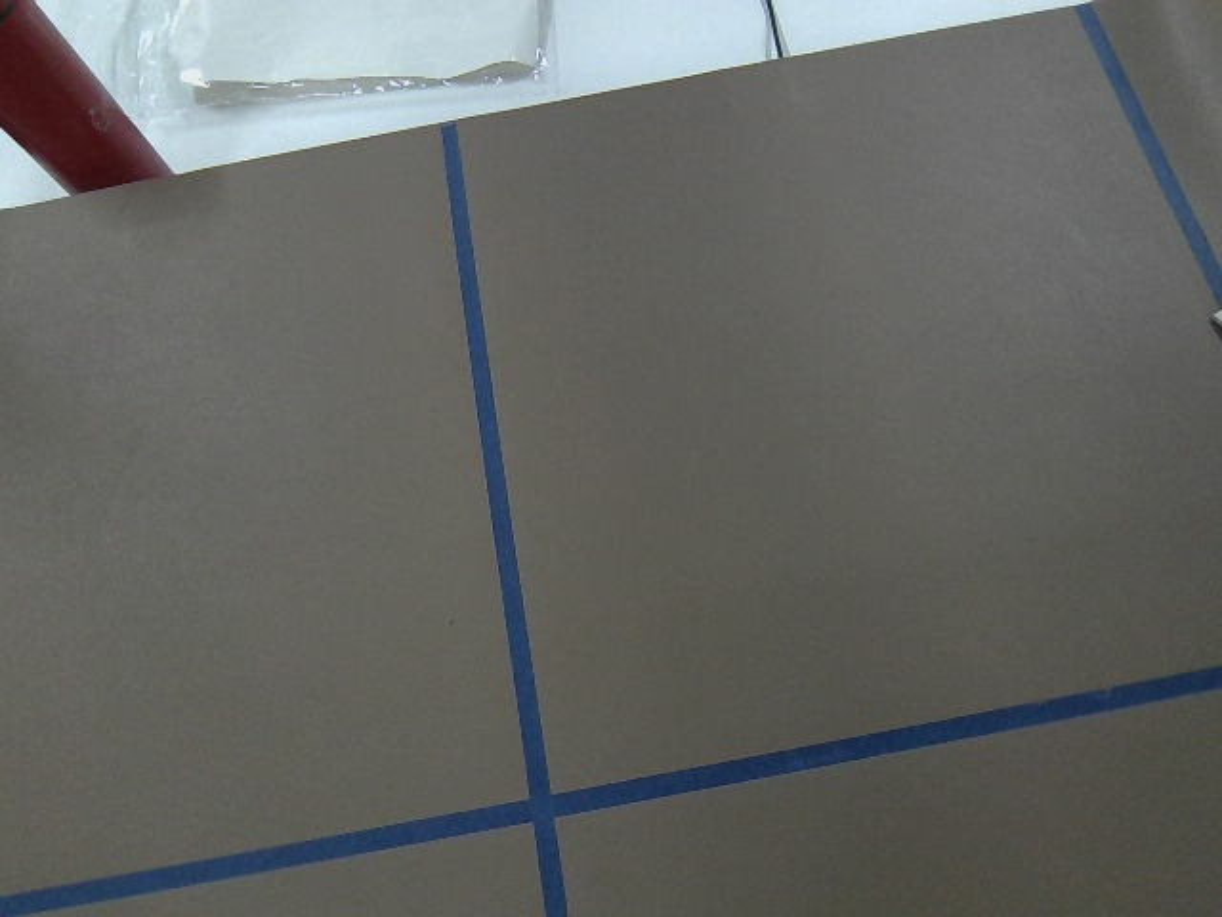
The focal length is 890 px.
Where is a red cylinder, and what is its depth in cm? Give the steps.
Location: (67, 115)
Opposite edges: (17, 143), (96, 79)
Apparent size = √((96 - 17)² + (143 - 79)²) = 102 px
Physical size ≈ 6.1 cm
Depth = focal length · physical size / apparent size = 890 · 6.1 / 102 = 53.2 cm
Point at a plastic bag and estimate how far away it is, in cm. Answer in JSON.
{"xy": [365, 46], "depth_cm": 70.0}
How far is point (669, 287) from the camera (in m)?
0.502
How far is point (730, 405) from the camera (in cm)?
47.5
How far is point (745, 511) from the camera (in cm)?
45.5
